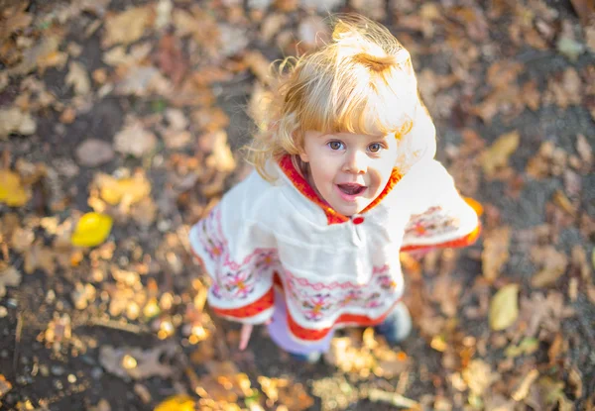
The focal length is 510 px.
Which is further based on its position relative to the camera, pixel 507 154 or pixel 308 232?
pixel 507 154

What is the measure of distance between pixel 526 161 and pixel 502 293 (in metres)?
0.70

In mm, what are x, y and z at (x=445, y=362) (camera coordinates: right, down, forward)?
(647, 688, 2225)

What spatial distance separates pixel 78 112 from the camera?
2.59 metres

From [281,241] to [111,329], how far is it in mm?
1193

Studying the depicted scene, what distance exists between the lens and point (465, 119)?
8.70 feet

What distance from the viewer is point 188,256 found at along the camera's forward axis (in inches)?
93.0

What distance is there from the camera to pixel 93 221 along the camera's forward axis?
239 centimetres

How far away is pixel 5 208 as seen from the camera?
237 cm

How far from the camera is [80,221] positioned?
7.84 ft

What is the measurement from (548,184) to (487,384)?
1032 millimetres

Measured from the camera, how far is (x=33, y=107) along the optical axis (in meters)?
2.58

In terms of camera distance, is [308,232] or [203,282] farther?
[203,282]

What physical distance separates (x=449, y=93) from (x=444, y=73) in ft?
0.42

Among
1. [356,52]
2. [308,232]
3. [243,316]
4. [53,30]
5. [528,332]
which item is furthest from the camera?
[53,30]

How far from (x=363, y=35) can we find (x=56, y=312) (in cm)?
182

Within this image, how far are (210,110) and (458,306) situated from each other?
155 centimetres

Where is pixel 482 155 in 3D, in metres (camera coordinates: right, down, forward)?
(0.93, -0.25, 2.57)

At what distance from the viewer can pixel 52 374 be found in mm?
2148

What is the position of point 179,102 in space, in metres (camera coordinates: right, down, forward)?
(-0.61, -0.53, 2.62)

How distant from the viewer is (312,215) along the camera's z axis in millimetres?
1354

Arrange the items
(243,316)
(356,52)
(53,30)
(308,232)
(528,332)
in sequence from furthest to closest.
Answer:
(53,30), (528,332), (243,316), (308,232), (356,52)

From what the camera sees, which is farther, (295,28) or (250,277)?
(295,28)
